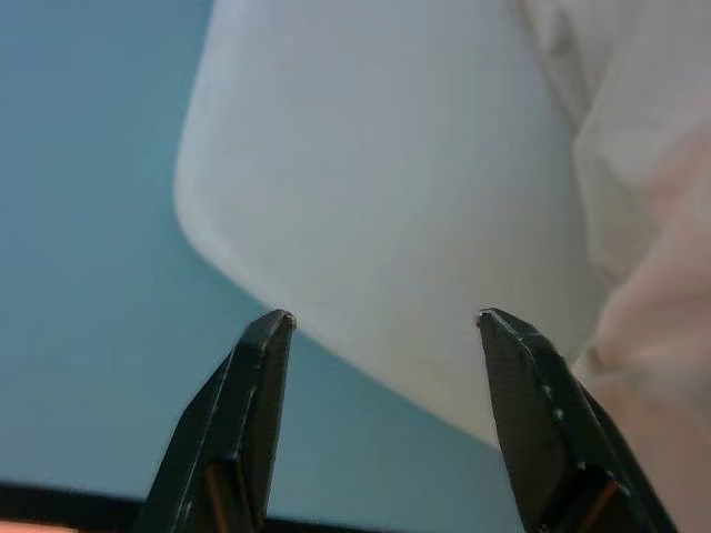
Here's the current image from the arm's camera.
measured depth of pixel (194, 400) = 8 cm.
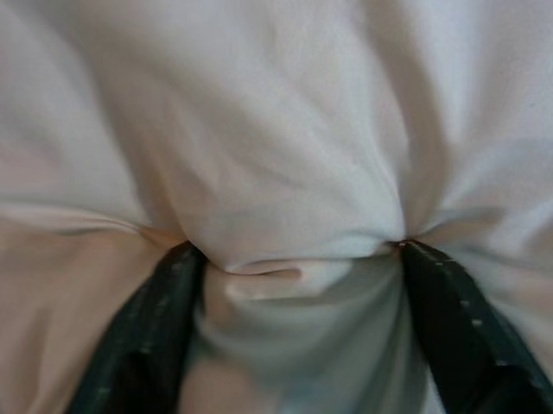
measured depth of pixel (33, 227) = 10 cm.
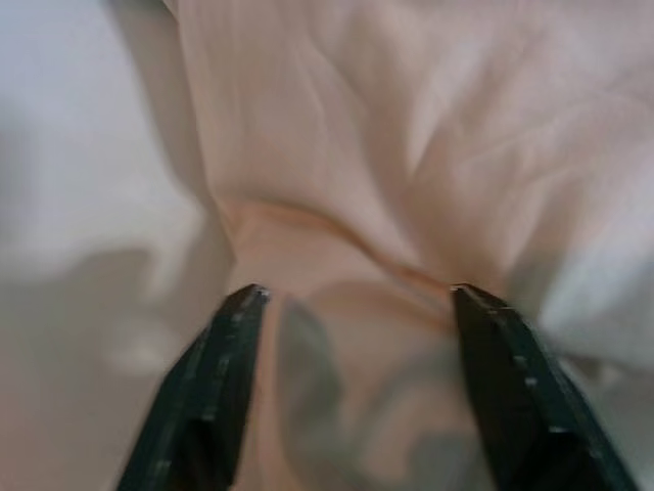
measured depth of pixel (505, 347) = 8 cm.
